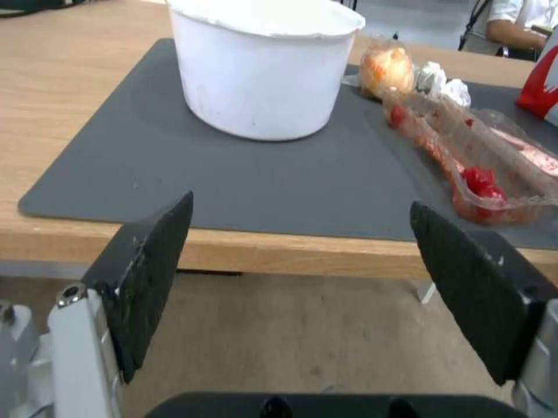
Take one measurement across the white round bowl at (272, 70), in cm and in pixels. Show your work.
Physical span ≈ 18.6 cm
Endpoints: (179, 70), (344, 70)
Span in pixels = 344 - 179 = 165 px
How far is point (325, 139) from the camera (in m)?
0.346
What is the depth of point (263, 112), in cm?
30.0
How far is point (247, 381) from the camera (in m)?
1.008
